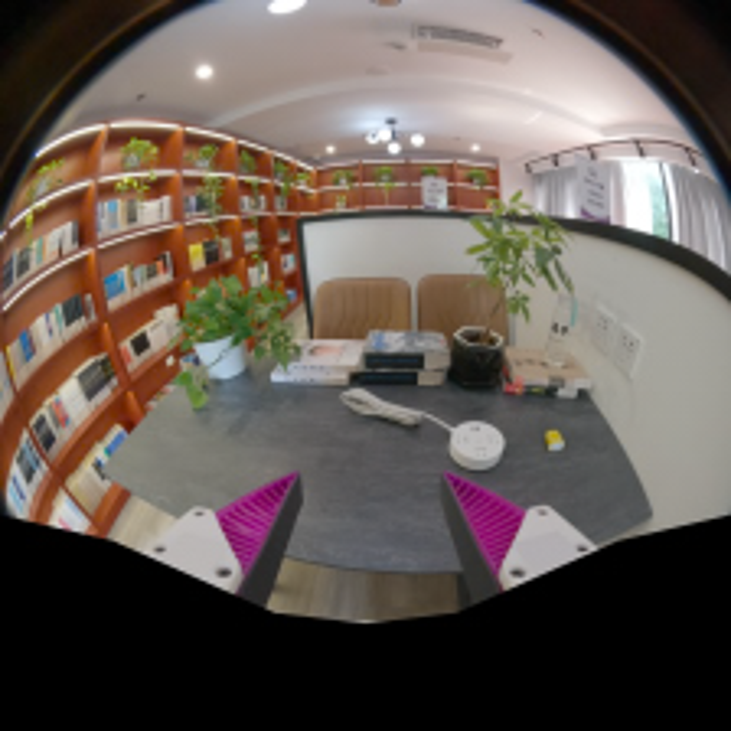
Q1. Check whether the spot at pixel (x=569, y=213) lies at a greater depth than the spot at pixel (x=373, y=151).
A1. no

Q2. In the actual world, the spot at pixel (x=269, y=161) is how far from the spot at pixel (x=409, y=513) (meters)? Digits only.
A2. 3.71

Q3. Give me the difference in range between the spot at pixel (x=344, y=132) and the spot at pixel (x=491, y=311), the first being farther. Use meters. Digits only.
A3. 1.43

Q4. How far back from the lens is the spot at pixel (x=265, y=161) (meters)? Digits only.
A4. 2.63

Q5. As seen in the photo, which lies farther from the camera: the spot at pixel (x=269, y=161) or the spot at pixel (x=409, y=513)?
A5. spot at pixel (x=269, y=161)

